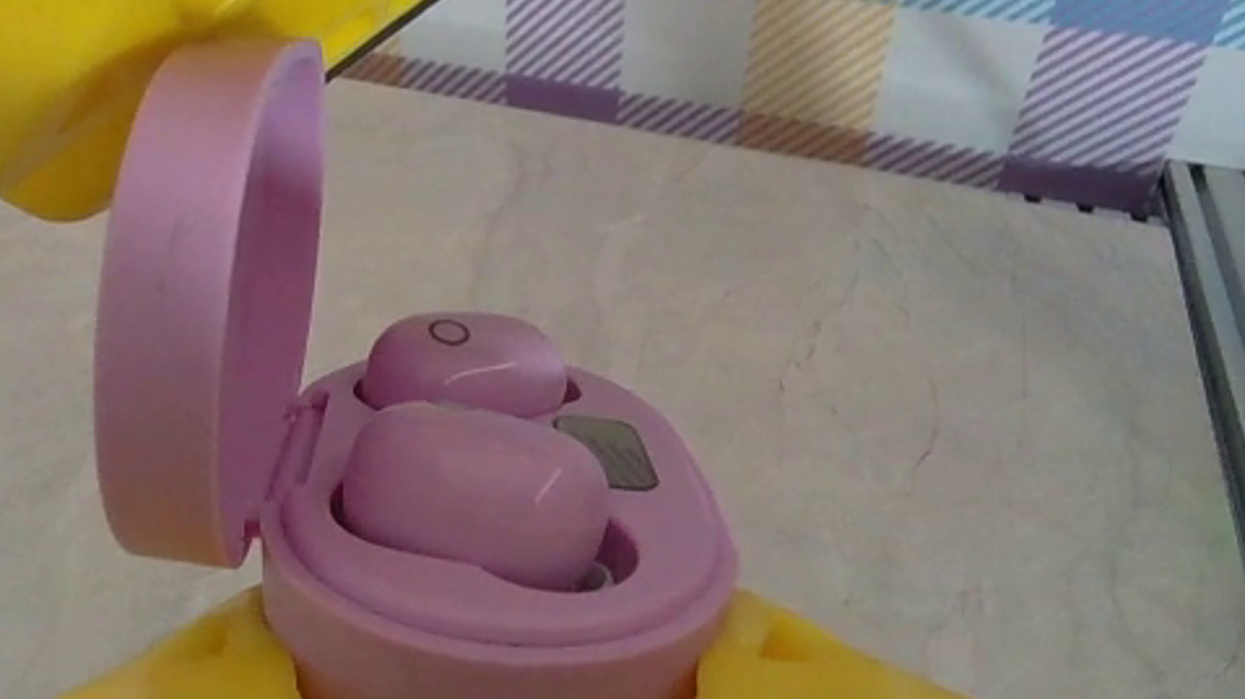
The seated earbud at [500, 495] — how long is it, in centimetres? 2.0
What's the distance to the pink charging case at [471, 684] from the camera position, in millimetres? 67
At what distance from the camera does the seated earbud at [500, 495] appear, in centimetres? 7.4
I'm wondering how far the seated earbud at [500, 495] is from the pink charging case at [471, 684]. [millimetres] 13
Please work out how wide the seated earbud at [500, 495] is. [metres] 0.011
